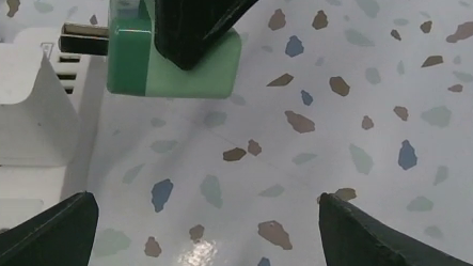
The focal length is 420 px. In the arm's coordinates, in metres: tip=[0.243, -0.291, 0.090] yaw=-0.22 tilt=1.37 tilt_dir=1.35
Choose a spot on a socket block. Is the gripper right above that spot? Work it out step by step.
Socket block: at (139, 72)
Going straight down, the gripper lands at: (216, 257)
Gap right in the picture ≈ -0.021 m
Gap up in the picture ≈ 0.033 m
Picture right, in the arm's axes = (cos(yaw), sin(yaw)) = (cos(-0.22), sin(-0.22)) = (0.976, -0.218)
Picture up, in the arm's axes = (-sin(yaw), cos(yaw)) = (0.218, 0.976)
Move = gap right × picture right + gap up × picture up = -0.021 × (0.976, -0.218) + 0.033 × (0.218, 0.976) = (-0.013, 0.037) m
New position = tip + move = (0.243, -0.291) + (-0.013, 0.037) = (0.230, -0.254) m
Length of the move = √((-0.013)² + 0.037²) = 0.039 m
Lined up (within 0.02 m)? 0.039 ≥ 0.02, so no
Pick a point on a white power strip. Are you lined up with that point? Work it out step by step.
White power strip: at (3, 197)
Going straight down, the gripper lands at: (216, 257)
Gap right in the picture ≈ -0.102 m
Gap up in the picture ≈ 0.021 m
Picture right, in the arm's axes = (cos(yaw), sin(yaw)) = (cos(-0.22), sin(-0.22)) = (0.976, -0.218)
Picture up, in the arm's axes = (-sin(yaw), cos(yaw)) = (0.218, 0.976)
Move = gap right × picture right + gap up × picture up = -0.102 × (0.976, -0.218) + 0.021 × (0.218, 0.976) = (-0.095, 0.043) m
New position = tip + move = (0.243, -0.291) + (-0.095, 0.043) = (0.148, -0.248) m
Length of the move = √((-0.095)² + 0.043²) = 0.104 m
Lined up (within 0.02 m)? 0.104 ≥ 0.02, so no
